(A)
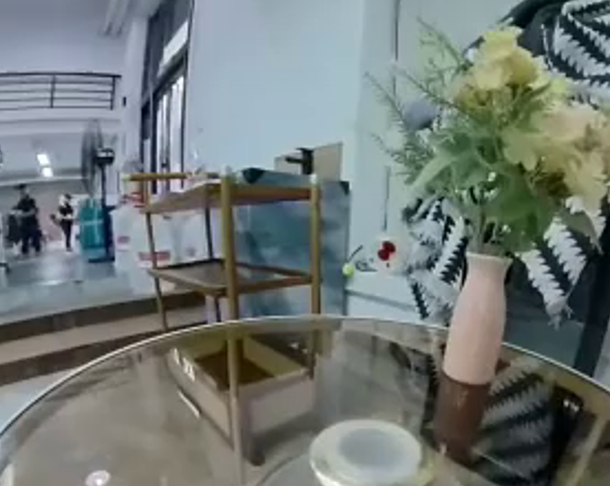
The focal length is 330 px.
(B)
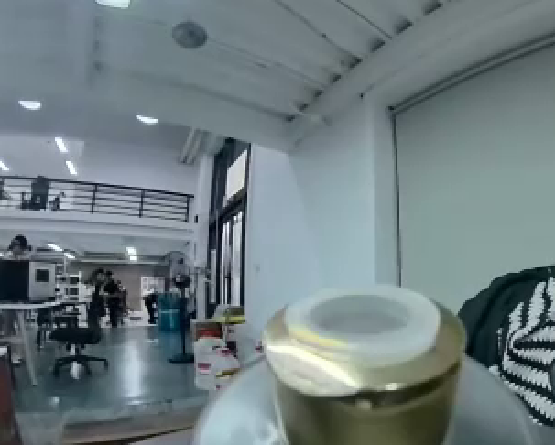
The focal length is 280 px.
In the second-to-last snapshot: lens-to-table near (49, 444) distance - 0.2 m
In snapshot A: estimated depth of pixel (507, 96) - 0.2 m
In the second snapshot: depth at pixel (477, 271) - 1.2 m
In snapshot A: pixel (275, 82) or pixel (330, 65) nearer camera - pixel (330, 65)
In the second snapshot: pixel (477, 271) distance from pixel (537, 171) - 0.6 m
